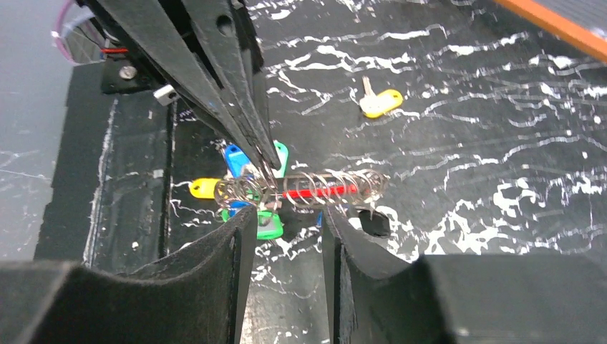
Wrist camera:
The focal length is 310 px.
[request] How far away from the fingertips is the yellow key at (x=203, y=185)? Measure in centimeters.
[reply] 18.2 centimetres
